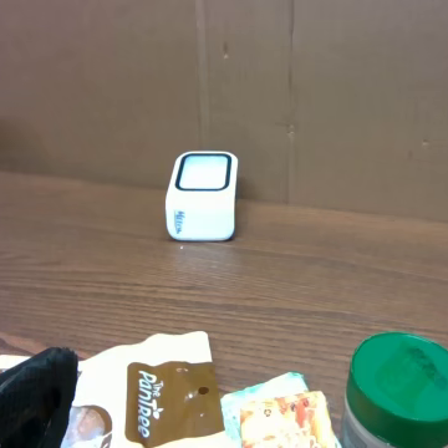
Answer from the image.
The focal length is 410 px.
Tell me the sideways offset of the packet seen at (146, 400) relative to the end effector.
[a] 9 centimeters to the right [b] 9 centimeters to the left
b
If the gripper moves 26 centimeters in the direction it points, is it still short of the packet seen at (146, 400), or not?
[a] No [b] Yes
a
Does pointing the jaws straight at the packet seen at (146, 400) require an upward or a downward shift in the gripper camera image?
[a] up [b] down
b
